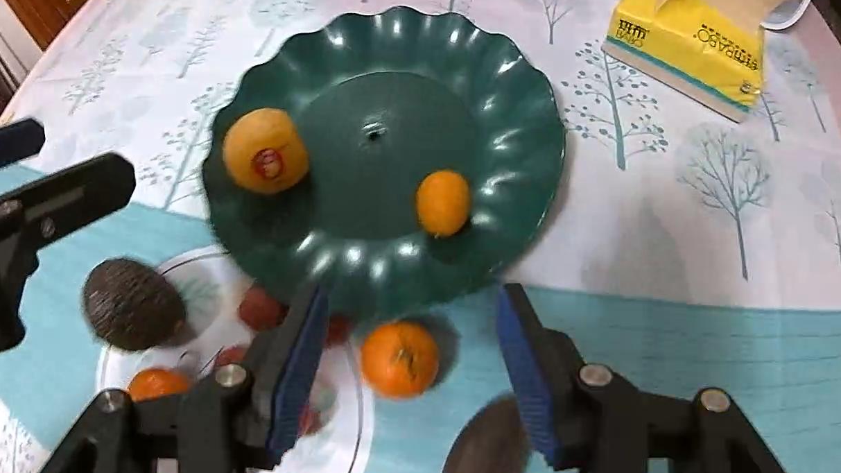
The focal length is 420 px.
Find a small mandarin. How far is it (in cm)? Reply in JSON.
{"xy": [442, 202], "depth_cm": 23.1}
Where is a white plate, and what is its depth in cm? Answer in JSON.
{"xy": [340, 456], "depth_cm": 19.4}
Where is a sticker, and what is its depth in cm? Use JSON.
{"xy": [268, 165], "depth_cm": 24.4}
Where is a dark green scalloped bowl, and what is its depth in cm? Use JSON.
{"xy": [479, 67], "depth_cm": 30.2}
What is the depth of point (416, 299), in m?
0.21
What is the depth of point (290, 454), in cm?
19.6
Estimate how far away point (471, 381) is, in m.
0.21
